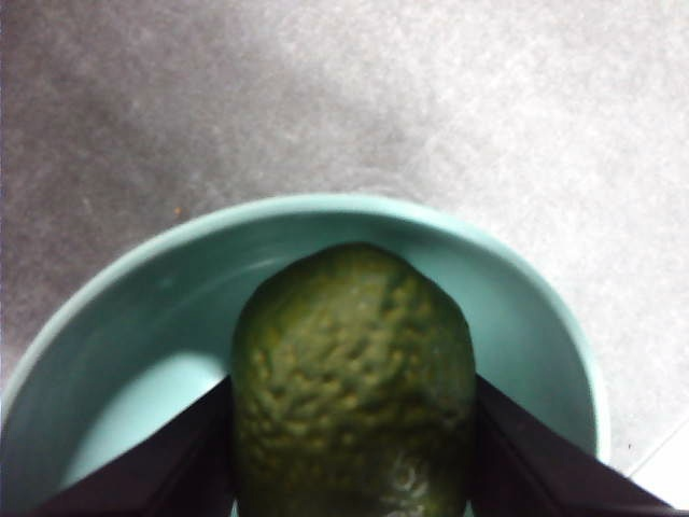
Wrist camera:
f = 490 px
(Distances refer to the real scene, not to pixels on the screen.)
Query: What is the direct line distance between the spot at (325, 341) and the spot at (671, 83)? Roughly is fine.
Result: around 6 in
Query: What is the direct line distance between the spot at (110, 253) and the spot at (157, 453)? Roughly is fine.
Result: around 3 in
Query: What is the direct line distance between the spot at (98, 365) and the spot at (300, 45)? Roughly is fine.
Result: around 4 in
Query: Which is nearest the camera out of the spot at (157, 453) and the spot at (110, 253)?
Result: the spot at (157, 453)
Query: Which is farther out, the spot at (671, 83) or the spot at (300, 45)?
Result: the spot at (671, 83)
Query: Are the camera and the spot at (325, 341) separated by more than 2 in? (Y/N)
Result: Y
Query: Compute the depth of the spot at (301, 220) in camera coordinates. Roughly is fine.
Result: around 5 in
